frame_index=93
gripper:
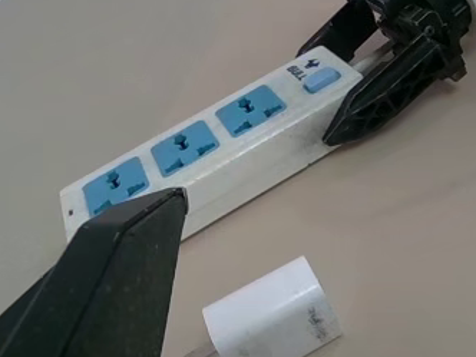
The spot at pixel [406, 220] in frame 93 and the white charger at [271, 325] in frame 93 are 9.4 centimetres apart.
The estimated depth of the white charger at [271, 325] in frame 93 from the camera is 22.4 centimetres.
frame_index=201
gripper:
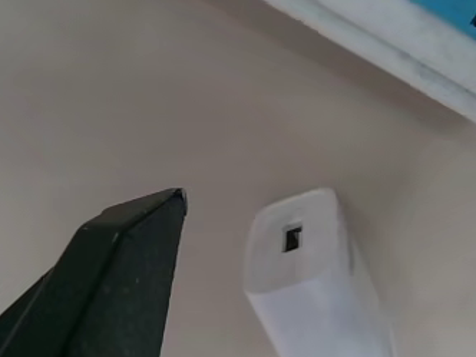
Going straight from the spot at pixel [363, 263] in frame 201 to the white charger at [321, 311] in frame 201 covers 2.9 centimetres.
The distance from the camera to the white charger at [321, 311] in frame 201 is 11.5 centimetres.
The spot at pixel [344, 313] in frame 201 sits 11.7 centimetres from the camera.
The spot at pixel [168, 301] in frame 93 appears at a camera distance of 9.8 centimetres.
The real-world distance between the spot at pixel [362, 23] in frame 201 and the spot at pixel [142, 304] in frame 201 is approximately 5.9 centimetres.
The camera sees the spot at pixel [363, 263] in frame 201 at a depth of 14.0 centimetres.
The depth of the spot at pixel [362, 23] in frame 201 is 9.6 centimetres.
